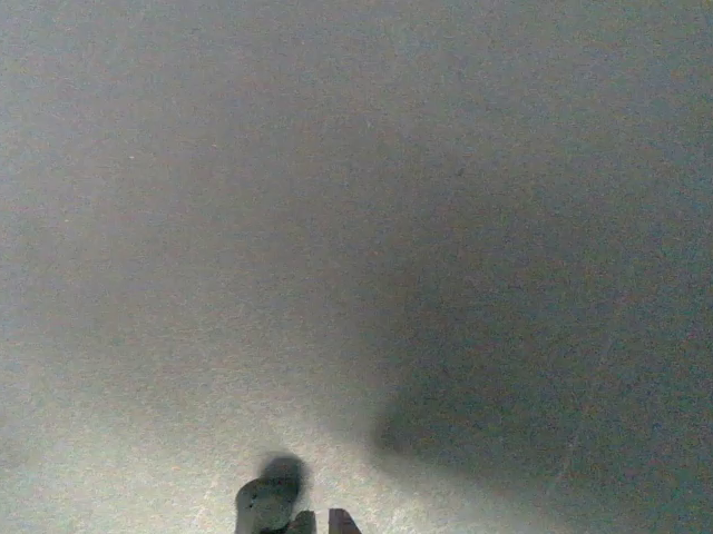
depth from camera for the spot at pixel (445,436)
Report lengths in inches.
5.2 in

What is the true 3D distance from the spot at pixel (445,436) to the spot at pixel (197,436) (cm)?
7.7 cm

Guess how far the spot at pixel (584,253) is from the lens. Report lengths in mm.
128 mm

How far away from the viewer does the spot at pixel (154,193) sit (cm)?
16.3 cm

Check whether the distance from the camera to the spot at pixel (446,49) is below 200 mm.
yes

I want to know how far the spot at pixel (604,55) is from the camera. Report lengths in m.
0.132 m

